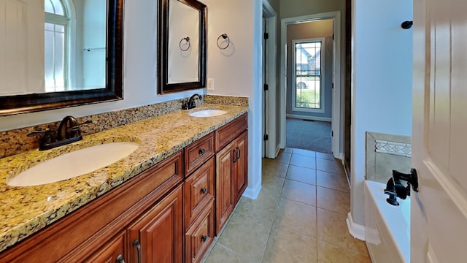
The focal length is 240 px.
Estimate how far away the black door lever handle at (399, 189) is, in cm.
78.4
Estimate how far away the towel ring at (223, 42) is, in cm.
231.1
